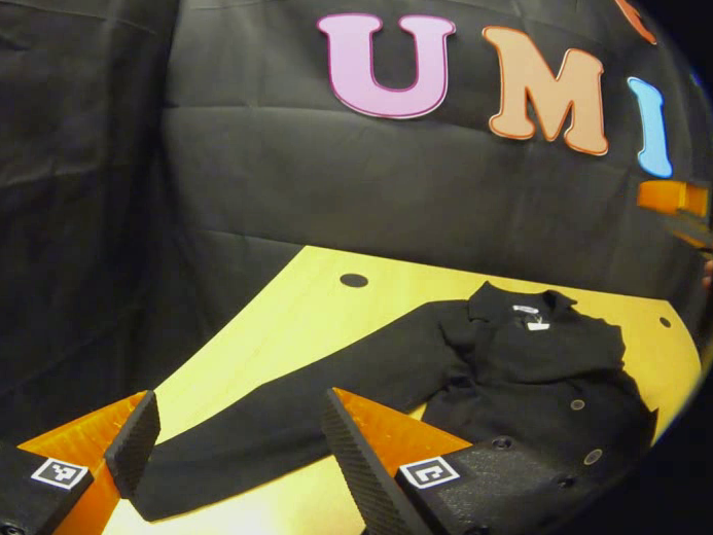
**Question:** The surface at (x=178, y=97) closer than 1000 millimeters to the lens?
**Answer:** Yes.

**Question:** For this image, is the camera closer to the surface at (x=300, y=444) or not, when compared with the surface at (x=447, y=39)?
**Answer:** Yes.

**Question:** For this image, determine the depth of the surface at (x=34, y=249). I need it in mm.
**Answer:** Roughly 314 millimeters.

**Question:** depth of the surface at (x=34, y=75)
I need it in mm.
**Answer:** It's 225 millimeters away.

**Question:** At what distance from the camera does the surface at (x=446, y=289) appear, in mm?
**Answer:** It's roughly 597 millimeters from the lens.

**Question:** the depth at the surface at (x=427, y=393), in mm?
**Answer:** Looks like 322 millimeters.

